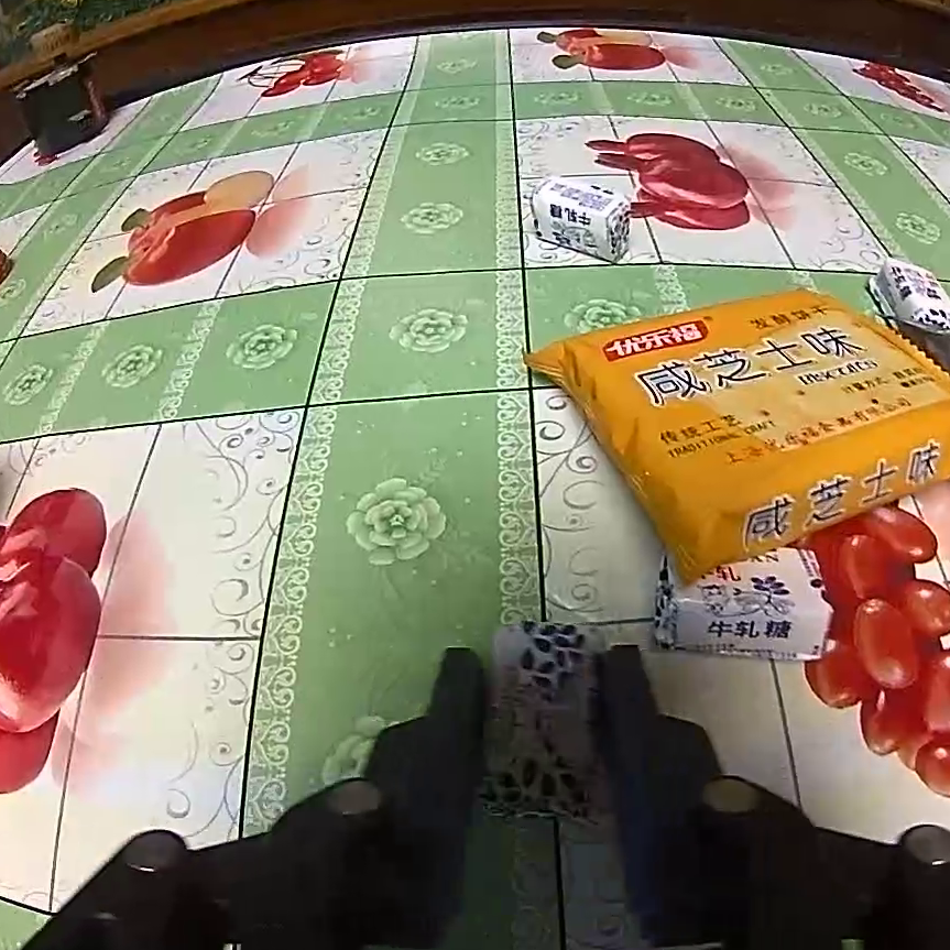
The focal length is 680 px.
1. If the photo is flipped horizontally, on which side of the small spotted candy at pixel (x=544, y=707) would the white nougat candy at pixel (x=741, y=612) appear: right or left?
Left.
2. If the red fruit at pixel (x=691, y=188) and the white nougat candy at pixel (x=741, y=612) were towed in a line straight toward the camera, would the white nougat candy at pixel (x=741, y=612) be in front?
Yes.
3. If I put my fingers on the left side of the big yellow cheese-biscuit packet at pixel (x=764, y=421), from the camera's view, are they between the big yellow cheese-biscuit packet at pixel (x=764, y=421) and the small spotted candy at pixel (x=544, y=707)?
Yes.
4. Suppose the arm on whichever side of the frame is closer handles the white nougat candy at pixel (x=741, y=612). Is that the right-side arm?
Yes.
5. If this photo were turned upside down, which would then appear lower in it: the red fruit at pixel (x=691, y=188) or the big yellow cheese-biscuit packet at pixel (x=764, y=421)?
The red fruit.
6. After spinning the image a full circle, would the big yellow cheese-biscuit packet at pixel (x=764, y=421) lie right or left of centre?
Right.
